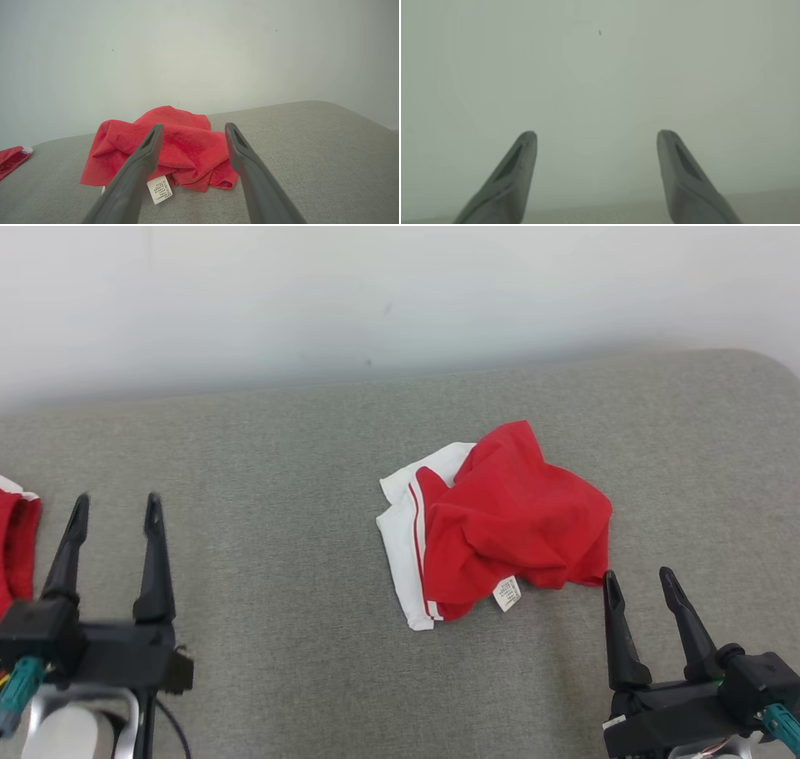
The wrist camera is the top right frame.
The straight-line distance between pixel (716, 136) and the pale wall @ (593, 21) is 33.0 cm.
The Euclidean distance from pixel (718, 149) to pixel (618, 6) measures 34.3 cm.
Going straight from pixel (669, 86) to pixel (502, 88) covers 30.7 cm.
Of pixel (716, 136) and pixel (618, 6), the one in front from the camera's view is pixel (618, 6).
